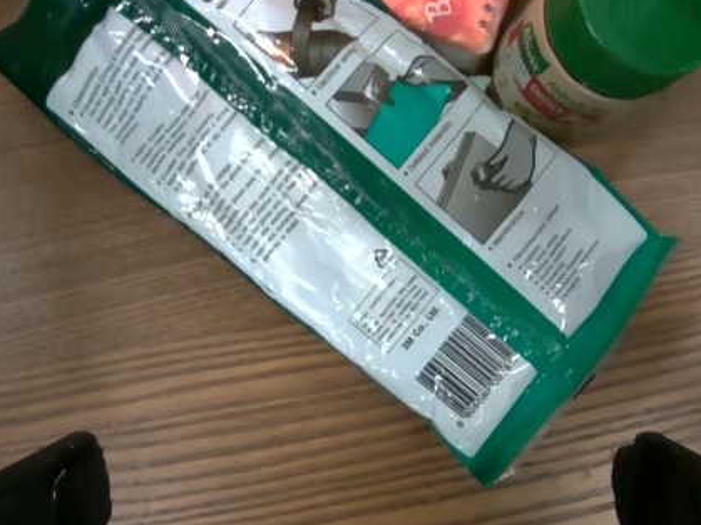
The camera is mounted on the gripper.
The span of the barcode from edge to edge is 0.036 m.
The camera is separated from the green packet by 0.223 m.
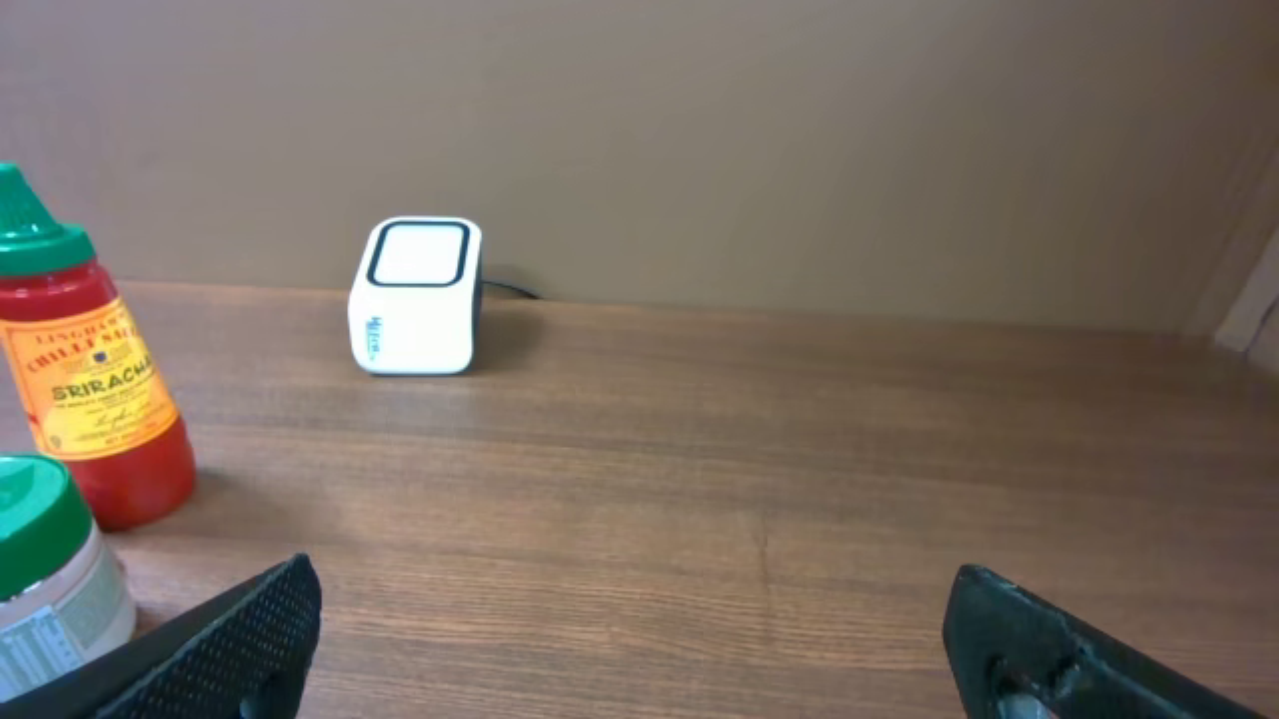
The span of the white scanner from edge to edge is 0.094 m.
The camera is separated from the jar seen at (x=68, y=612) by 0.245 m.
